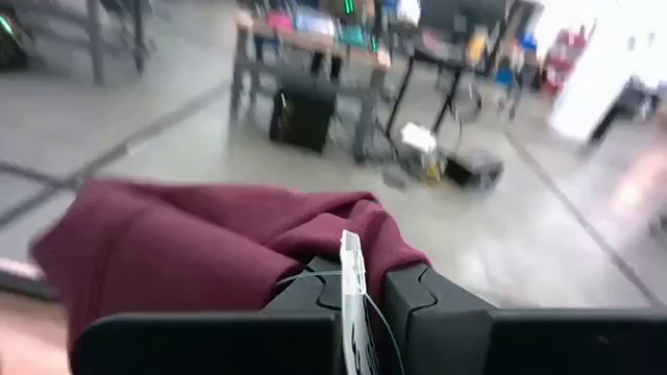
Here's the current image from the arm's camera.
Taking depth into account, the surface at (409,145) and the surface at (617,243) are 190.3 cm apart.
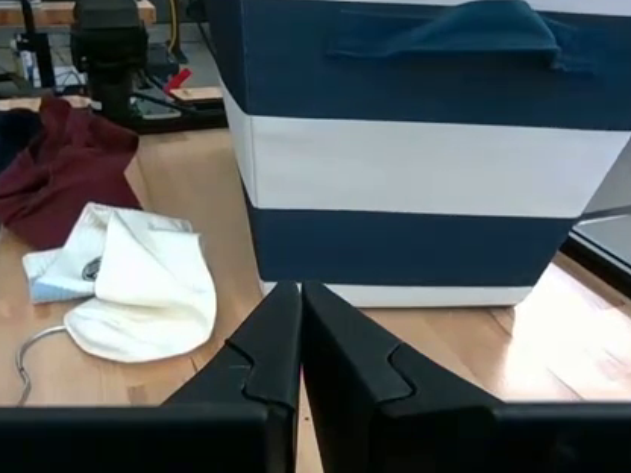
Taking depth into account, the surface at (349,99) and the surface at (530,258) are 19.1 cm apart.
